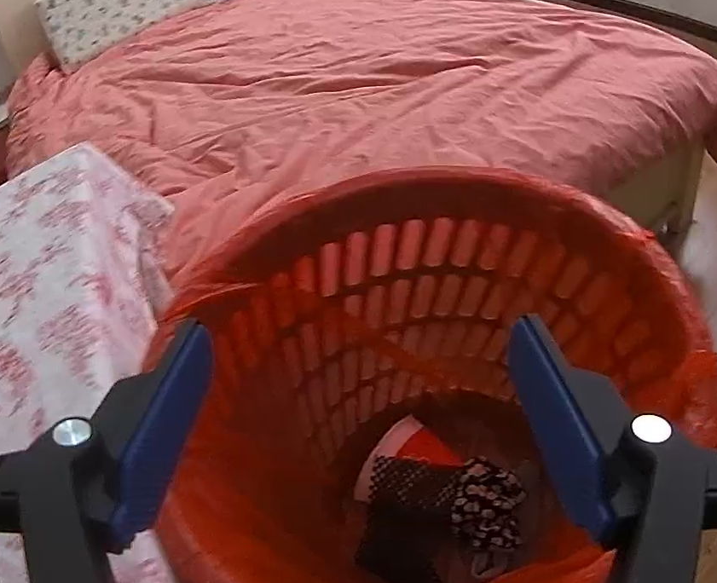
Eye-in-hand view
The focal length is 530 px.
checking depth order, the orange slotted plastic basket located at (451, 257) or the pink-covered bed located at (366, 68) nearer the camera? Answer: The orange slotted plastic basket
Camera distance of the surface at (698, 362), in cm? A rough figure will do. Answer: Approx. 19 cm
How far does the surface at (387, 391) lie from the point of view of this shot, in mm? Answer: Approx. 436 mm
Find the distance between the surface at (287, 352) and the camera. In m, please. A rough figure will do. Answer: Approx. 0.35 m
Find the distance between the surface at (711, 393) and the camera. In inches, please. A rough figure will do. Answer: Approx. 7 in
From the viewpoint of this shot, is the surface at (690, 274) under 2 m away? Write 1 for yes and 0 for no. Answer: 1
